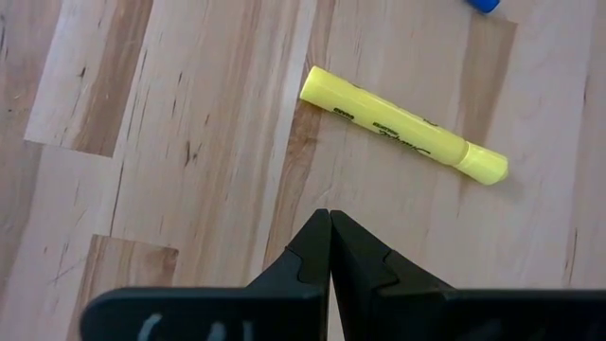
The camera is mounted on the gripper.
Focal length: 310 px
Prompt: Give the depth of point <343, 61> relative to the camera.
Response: About 175 mm.

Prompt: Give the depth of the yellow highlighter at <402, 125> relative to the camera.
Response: About 158 mm.

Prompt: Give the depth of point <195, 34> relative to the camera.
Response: About 167 mm.

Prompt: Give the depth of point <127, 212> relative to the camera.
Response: About 157 mm.

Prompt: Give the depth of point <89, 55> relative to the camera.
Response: About 161 mm.

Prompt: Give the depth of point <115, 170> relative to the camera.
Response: About 158 mm.

